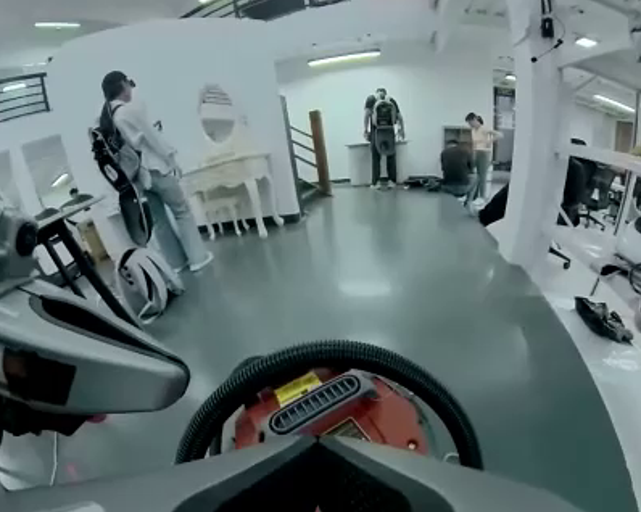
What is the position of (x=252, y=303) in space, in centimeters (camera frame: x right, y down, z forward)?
(-38.3, 25.7, 131.2)

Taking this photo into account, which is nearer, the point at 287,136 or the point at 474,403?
the point at 474,403

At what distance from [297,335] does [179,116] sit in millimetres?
2725

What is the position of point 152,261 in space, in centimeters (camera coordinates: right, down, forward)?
(-104.0, -0.5, 135.6)

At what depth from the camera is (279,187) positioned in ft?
8.515

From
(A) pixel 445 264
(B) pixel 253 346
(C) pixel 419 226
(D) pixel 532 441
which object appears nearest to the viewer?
(D) pixel 532 441

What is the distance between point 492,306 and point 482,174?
368.7cm

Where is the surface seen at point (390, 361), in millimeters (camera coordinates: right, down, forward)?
(95, 138, 297)

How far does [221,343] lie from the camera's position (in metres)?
1.030

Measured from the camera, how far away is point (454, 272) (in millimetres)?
1318

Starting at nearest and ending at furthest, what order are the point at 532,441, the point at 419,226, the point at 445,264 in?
the point at 532,441 < the point at 445,264 < the point at 419,226

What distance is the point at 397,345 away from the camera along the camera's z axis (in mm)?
881

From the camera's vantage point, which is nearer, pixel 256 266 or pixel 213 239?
pixel 256 266

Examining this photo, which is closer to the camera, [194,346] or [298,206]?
[194,346]

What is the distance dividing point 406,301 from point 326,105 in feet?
14.295

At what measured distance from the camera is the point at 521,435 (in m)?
0.450

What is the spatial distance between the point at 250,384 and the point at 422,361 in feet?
2.385

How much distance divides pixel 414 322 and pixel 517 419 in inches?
21.56

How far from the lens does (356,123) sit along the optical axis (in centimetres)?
433.2

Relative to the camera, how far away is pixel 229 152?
2471mm

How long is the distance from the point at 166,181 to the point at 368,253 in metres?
1.489

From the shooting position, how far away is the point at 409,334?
925 millimetres

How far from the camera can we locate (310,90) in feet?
13.953
